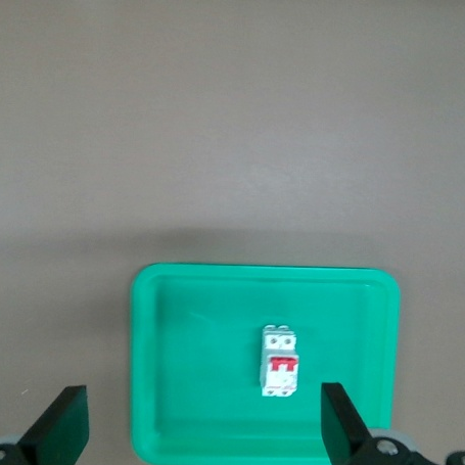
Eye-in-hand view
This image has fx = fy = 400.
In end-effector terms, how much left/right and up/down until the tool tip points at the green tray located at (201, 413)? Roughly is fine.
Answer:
Move 24 mm to the left and 207 mm down.
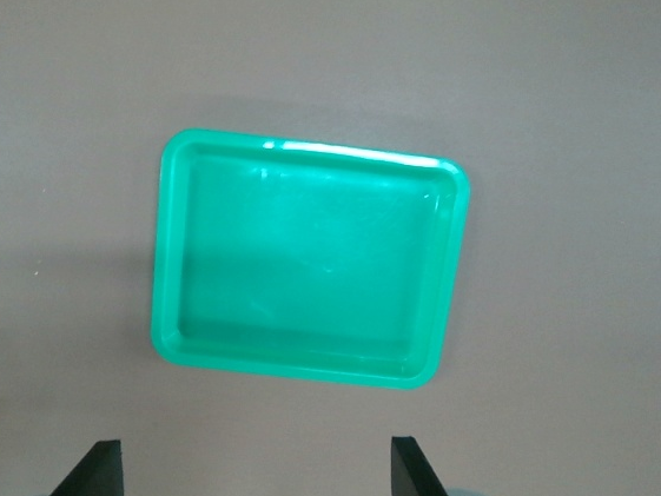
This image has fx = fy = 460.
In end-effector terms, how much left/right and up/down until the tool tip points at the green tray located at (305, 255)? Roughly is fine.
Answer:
Move 36 mm to the right and 46 mm up.
